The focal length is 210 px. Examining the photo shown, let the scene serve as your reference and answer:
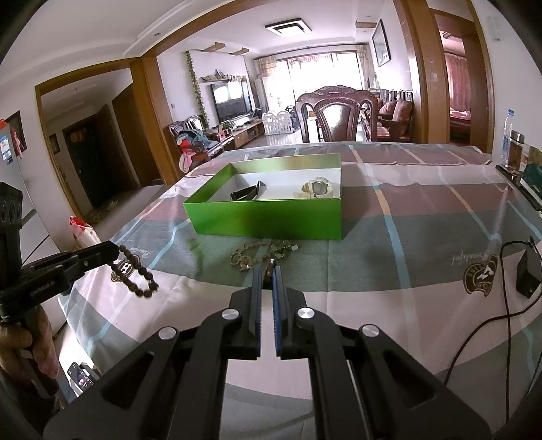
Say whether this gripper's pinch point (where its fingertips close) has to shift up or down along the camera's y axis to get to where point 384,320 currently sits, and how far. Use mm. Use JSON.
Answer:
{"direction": "down", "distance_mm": 74}

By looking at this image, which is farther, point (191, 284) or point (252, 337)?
point (191, 284)

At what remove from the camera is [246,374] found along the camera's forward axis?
0.17 meters

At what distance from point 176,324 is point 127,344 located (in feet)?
0.30

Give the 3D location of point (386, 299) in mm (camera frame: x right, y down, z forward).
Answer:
(140, 94, 205)

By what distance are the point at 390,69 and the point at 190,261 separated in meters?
4.22

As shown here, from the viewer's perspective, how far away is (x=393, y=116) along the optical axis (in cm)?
221.6

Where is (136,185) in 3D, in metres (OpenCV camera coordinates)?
(-2.814, -0.748, 3.765)

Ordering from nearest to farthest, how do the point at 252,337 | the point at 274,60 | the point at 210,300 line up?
the point at 252,337 → the point at 210,300 → the point at 274,60

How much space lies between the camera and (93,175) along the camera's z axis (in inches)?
130.52

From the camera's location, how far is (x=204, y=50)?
3.20 meters

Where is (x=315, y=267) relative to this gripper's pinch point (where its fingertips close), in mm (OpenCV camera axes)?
(64, 28, 148)

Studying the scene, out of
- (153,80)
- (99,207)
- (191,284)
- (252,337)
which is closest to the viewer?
(252,337)

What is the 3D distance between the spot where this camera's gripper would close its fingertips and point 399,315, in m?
0.17

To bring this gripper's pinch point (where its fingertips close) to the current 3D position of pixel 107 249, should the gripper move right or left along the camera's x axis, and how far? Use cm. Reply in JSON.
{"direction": "left", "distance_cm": 16.0}

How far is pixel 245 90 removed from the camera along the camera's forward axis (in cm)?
487.8

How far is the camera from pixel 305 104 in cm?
99.2

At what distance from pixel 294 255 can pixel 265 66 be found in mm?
6463

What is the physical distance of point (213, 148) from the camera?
3185 millimetres

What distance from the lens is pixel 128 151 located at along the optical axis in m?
3.39

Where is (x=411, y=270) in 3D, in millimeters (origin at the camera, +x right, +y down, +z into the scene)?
(192, 67, 226)

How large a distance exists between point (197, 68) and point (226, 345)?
468.4cm

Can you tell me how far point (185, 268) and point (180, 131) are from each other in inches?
130.33

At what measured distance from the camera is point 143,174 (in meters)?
3.63

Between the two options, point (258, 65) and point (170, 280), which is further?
point (258, 65)

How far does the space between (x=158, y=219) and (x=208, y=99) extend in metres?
4.17

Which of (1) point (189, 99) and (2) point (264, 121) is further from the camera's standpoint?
(2) point (264, 121)
